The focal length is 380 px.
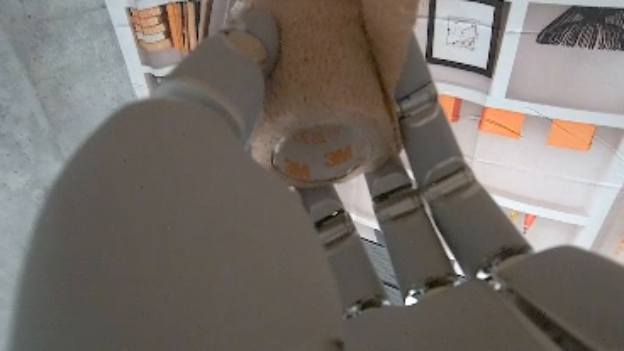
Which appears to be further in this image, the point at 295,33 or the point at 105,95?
the point at 105,95

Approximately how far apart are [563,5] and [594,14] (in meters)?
0.037

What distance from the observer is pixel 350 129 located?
0.122m

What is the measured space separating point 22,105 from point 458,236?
1.064 m

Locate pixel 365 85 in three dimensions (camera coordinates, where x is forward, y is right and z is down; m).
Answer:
(0.120, 0.017, -0.025)

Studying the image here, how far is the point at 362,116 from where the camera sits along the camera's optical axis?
0.383 ft

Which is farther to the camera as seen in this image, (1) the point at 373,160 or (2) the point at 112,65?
(2) the point at 112,65

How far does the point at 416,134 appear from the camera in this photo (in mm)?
125

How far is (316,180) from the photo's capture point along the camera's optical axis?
0.436 ft

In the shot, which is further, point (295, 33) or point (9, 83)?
point (9, 83)

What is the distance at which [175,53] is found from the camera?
0.894 meters

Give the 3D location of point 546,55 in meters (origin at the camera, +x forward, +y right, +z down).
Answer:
(0.539, 0.325, -0.150)

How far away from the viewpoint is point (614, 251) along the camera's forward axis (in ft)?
1.996

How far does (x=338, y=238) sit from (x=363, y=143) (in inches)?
1.25

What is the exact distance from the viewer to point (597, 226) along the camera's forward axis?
0.605 m

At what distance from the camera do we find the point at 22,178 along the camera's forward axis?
91.7cm

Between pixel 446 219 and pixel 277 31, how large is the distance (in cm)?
7.5
